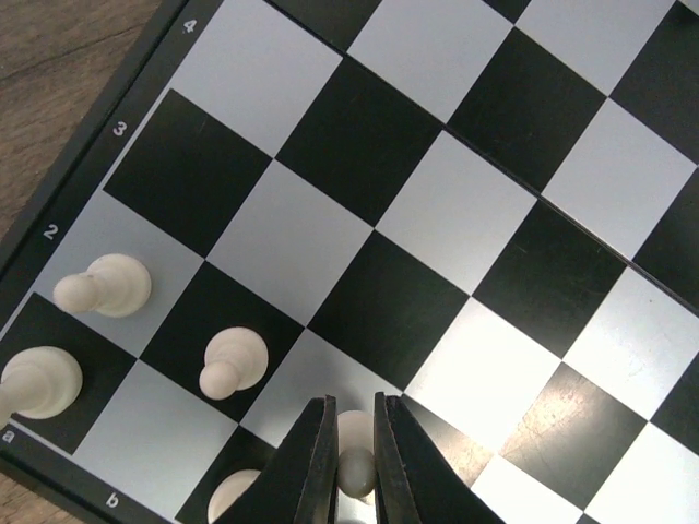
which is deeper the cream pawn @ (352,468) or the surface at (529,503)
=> the surface at (529,503)
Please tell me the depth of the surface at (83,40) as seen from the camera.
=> 12.2 cm
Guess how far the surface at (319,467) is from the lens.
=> 6.3 cm
